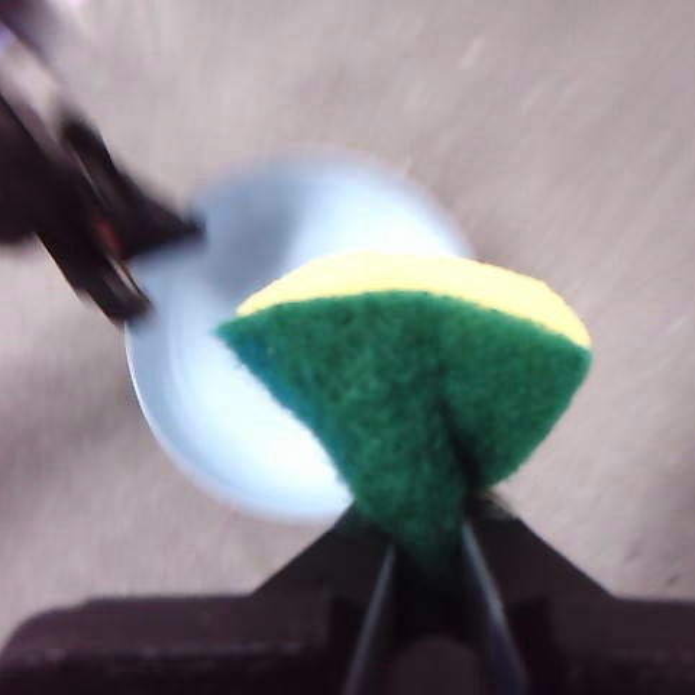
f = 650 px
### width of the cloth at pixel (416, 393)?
around 2.0 in

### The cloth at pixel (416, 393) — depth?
around 3.9 in

